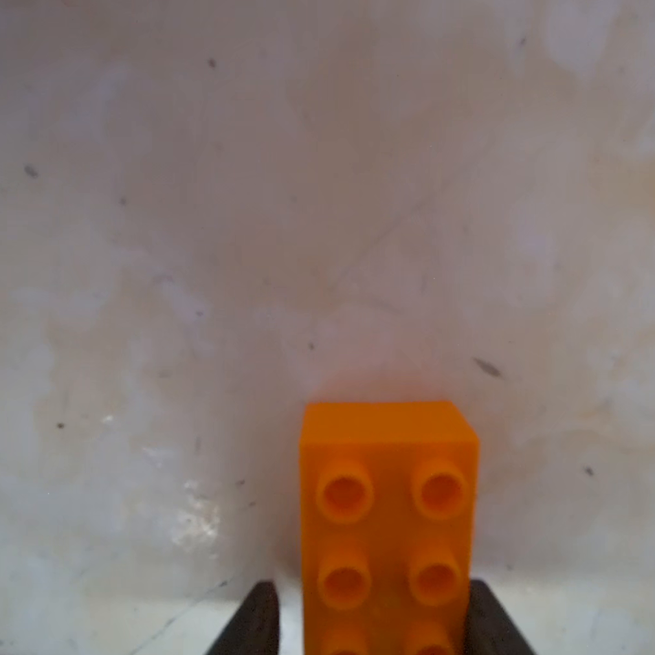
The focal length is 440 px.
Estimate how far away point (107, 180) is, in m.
0.079
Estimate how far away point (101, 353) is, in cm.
8.5
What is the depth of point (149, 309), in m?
0.084
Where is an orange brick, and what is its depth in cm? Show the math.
Pixel: (387, 459)
Opposite edges: (303, 578), (468, 576)
Apparent span = √((468 - 303)² + (578 - 576)²) = 165 px
Physical span ≈ 2.9 cm
Distance from the camera = focal length × physical span / apparent span = 440 × 2.9 / 165 = 7.7 cm
